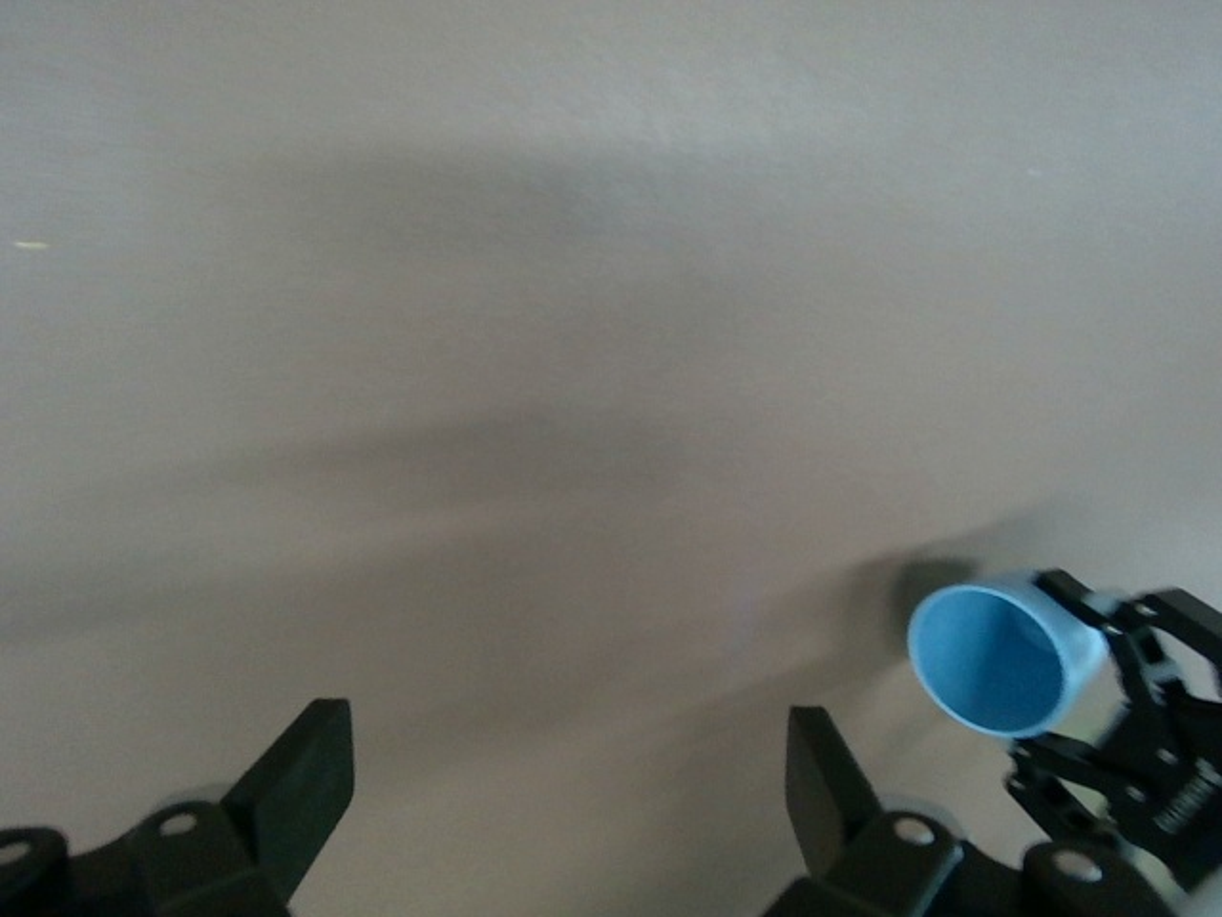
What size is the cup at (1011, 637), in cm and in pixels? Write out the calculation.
Real size: about 8.6 cm
Endpoints: (944, 710), (1049, 598)
Size in pixels = sqrt((1049 - 944)^2 + (710 - 598)^2) = 154 px
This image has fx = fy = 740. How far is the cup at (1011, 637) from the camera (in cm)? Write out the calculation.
Depth = focal length * real size / size in pixels = 740 * 8.6 / 154 = 41.3 cm
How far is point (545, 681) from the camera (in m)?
0.345
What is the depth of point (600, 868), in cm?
40.1
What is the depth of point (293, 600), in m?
0.280
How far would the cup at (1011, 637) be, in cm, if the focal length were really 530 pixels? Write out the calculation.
Depth = focal length * real size / size in pixels = 530 * 8.6 / 154 = 29.6 cm
